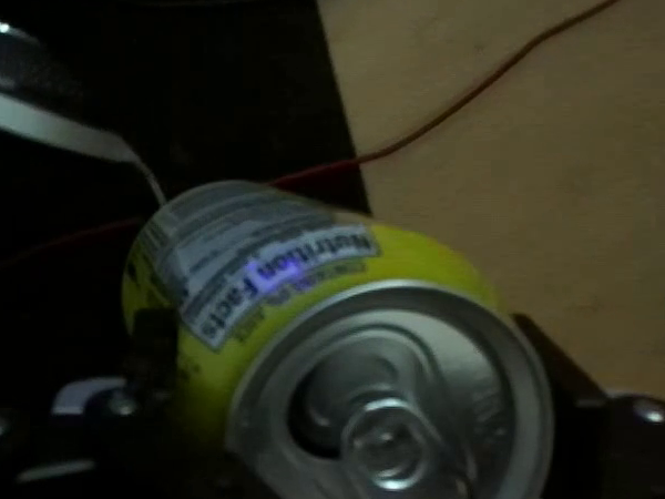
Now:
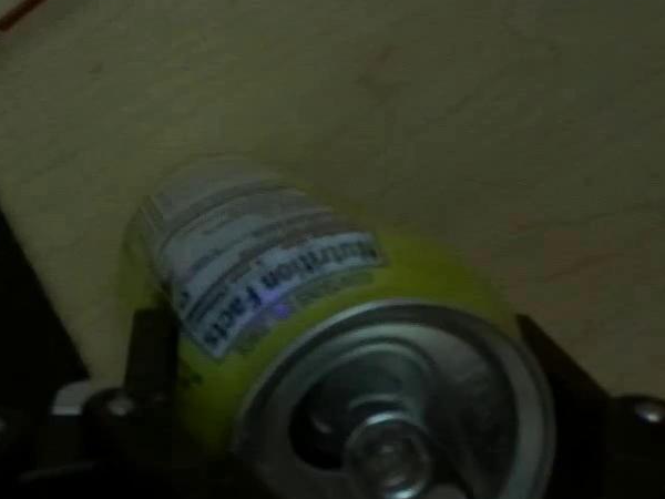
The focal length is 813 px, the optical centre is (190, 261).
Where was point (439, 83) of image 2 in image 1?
[618, 181]
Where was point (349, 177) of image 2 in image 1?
[564, 228]
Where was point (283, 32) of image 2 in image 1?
[541, 148]
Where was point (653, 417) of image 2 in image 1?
on the gripper
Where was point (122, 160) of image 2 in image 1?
[449, 208]
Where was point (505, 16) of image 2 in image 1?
[657, 148]
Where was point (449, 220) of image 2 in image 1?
[614, 256]
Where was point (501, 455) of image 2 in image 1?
moved
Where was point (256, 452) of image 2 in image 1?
moved
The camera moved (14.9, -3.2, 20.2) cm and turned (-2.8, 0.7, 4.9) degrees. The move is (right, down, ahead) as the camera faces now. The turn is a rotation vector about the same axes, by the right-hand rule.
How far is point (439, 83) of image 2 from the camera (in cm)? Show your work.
Match in image 1: (618, 181)
Lens distortion: small
Without the rotation = (618, 181) rotated by (2.8, -0.7, -4.9) degrees = (598, 105)
Shift in x = 598 - 439 = 159 px
Pixels from centre = 598 - 190 = 408 px
Depth = (focal length × move right - pixels from centre × move ahead) / shift = (813 × 14.9 - 408 × 20.2) / 159 = (12113.7 - 8241.6) / 159 = 3872.1 / 159 = 24.4 cm
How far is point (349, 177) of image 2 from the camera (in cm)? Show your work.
Match in image 1: (564, 228)
Lens distortion: small
Without the rotation = (564, 228) rotated by (2.8, -0.7, -4.9) degrees = (548, 157)
Shift in x = 548 - 349 = 199 px
Pixels from centre = 548 - 190 = 358 px
Depth = (focal length × move right - pixels from centre × move ahead) / shift = (813 × 14.9 - 358 × 20.2) / 199 = (12113.7 - 7231.6) / 199 = 4882.1 / 199 = 24.5 cm
